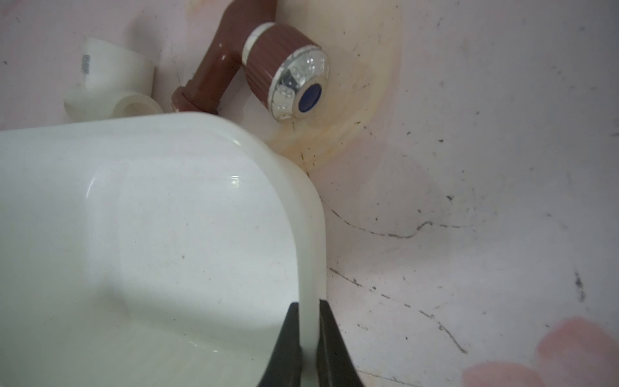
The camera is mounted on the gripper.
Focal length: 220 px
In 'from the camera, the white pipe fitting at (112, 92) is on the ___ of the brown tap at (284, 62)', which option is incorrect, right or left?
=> right
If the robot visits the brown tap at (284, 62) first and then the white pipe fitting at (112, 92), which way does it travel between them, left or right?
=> left
